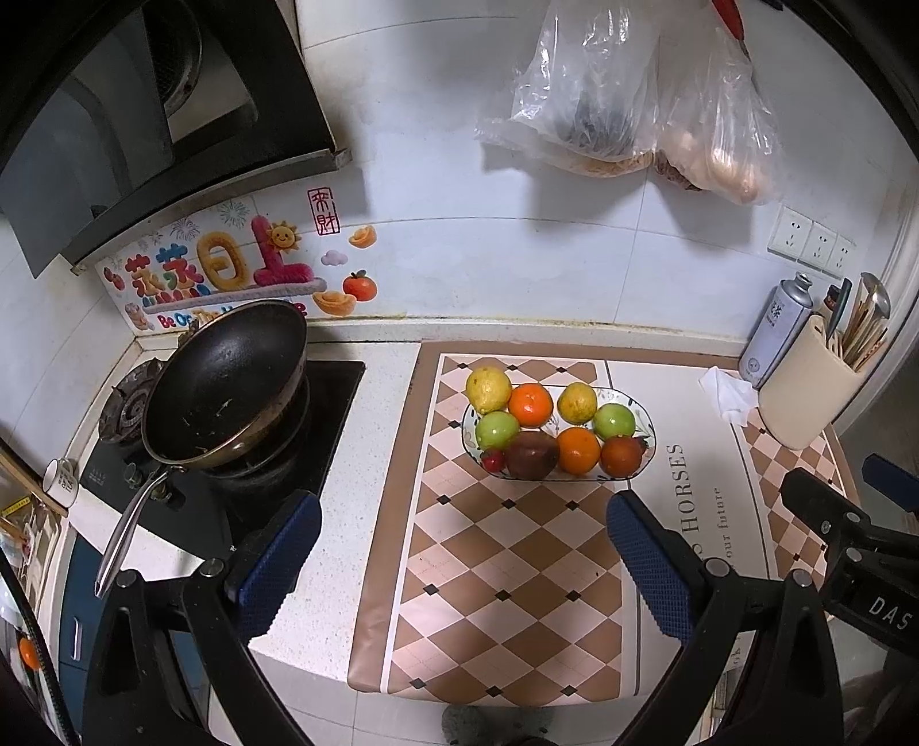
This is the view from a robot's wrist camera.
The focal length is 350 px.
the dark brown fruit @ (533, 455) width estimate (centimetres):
6
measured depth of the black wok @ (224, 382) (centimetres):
50
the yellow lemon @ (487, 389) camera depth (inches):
18
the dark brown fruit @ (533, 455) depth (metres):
0.39
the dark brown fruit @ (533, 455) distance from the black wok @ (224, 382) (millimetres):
504
